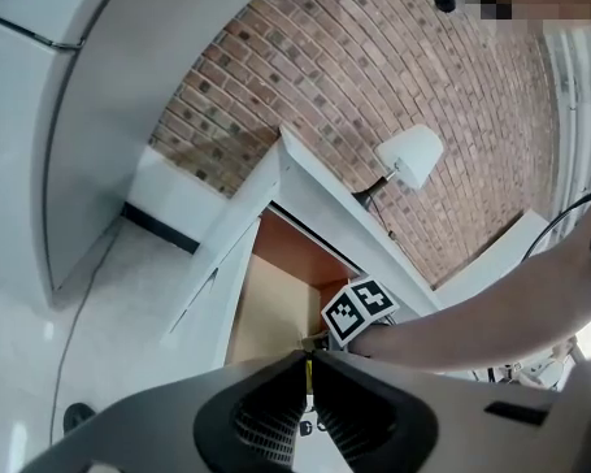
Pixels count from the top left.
[request] What distance separates the spot at [264, 121] from the spot at [342, 96]?
[A] 7.7 in [B] 12.6 in [C] 4.6 in
[reply] [B]
[request] Is the camera more than 40 in away from the spot at [264, 121]?
[A] Yes [B] No
[reply] [B]
[request] With the spot at [318, 112] as zero, what's the depth of the spot at [478, 259]?
[A] 21.6 in [B] 98.9 in [C] 46.2 in
[reply] [A]
[request] Compute the depth of the spot at [373, 319] in camera coordinates.
[A] 8.9 in [B] 4.1 in
[reply] [A]
